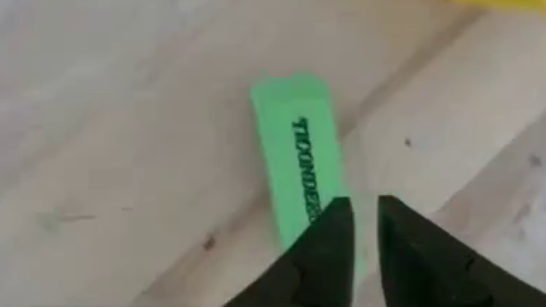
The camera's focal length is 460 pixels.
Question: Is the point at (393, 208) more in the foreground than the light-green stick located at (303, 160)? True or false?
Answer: True.

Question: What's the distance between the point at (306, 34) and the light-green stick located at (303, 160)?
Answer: 38 mm.

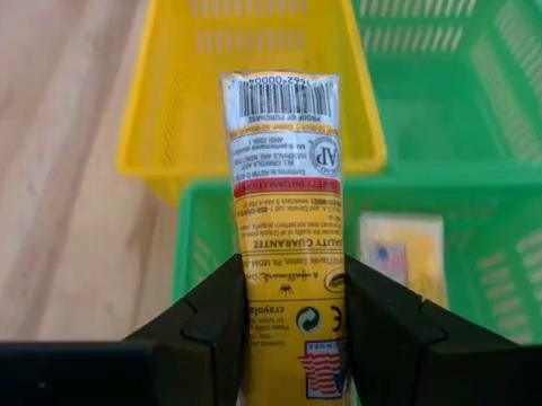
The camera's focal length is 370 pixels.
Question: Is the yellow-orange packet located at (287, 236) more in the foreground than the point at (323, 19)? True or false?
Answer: True.

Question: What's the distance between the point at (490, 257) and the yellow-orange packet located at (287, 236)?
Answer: 137 mm.

